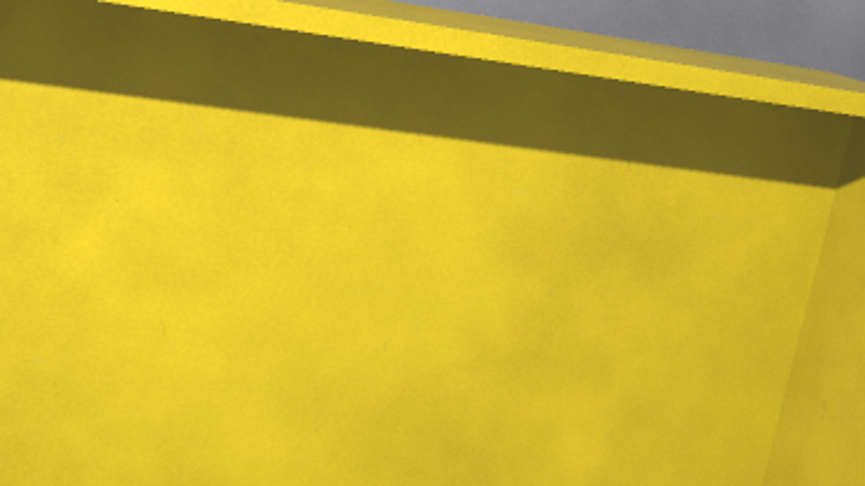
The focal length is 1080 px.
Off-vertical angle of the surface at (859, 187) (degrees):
0
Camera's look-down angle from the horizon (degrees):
70
